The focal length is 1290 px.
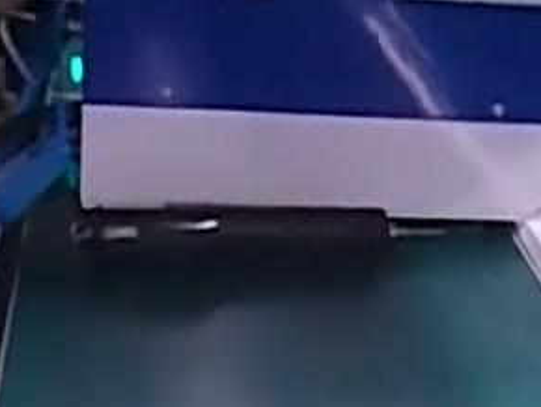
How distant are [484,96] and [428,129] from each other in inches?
1.76

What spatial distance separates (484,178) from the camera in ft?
2.85

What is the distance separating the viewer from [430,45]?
828mm

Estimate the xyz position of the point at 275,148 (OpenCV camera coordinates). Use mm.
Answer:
(3, -35, 823)

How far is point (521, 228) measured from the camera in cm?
87.0

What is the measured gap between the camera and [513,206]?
2.878 feet

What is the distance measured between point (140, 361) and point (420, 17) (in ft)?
0.89

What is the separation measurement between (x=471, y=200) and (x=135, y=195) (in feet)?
0.75

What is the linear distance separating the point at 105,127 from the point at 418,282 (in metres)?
0.22

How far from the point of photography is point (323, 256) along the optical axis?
2.715ft

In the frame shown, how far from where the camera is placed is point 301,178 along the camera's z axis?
2.764ft

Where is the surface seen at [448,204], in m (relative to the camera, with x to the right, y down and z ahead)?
(0.121, 0.001, 0.872)

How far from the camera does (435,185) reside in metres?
0.87

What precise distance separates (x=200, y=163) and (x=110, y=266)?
89 millimetres

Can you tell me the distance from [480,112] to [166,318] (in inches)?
10.01

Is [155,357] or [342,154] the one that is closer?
[155,357]

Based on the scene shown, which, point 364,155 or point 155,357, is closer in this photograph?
point 155,357

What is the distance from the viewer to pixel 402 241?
84.3cm

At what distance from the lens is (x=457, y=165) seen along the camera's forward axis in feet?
2.83

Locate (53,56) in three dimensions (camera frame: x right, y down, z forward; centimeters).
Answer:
(-15.4, -10.4, 92.4)
